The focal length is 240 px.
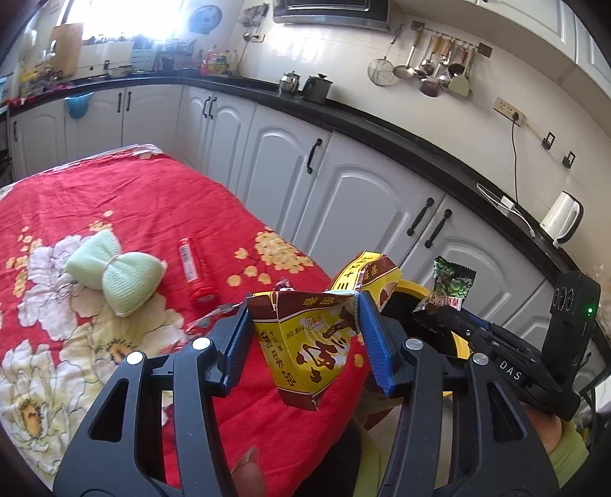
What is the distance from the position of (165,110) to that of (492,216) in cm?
177.2

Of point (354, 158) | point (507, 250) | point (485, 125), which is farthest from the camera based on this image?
point (485, 125)

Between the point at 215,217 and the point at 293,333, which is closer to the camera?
the point at 293,333

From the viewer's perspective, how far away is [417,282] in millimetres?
656

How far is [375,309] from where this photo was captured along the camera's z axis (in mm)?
99

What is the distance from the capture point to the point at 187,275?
0.790 feet

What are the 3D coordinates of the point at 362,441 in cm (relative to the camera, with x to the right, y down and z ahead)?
(8.0, 27.6, 23.3)

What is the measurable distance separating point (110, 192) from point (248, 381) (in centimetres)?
39.7

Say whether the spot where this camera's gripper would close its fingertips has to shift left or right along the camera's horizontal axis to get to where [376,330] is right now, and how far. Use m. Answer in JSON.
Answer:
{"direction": "right", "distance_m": 0.028}

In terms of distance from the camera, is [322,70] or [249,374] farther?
[322,70]

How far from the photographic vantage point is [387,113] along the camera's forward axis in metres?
1.039

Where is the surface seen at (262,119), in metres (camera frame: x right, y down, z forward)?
(-0.171, -0.502, 0.847)

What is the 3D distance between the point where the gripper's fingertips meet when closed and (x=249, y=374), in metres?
0.125

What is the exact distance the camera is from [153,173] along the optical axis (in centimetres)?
40.0

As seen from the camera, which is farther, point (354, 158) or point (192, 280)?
point (354, 158)

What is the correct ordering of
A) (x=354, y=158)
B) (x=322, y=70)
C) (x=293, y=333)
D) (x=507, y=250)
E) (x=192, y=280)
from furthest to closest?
1. (x=322, y=70)
2. (x=354, y=158)
3. (x=507, y=250)
4. (x=192, y=280)
5. (x=293, y=333)

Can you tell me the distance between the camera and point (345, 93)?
113.3 cm

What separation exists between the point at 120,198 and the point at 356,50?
1356 mm

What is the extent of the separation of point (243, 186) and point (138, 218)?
786 mm

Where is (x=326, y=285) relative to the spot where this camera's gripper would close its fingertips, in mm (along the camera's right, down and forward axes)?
(30, 22, 188)

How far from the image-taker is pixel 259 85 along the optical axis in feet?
3.511

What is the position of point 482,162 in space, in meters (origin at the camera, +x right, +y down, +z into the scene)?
(0.822, -0.376, 0.812)

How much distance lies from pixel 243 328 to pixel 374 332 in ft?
0.174

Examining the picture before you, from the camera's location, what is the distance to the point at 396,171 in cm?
60.1

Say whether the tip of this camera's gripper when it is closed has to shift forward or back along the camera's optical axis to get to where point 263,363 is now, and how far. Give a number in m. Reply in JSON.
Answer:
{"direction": "forward", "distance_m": 0.081}

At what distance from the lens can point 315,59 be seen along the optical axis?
3.759 feet

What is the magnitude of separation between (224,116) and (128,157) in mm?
701
